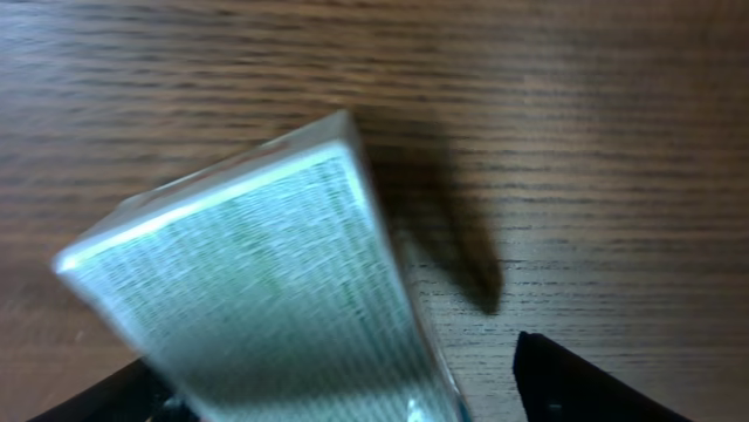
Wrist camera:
fingertips to the white Hansaplast box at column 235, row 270 ... 48 mm
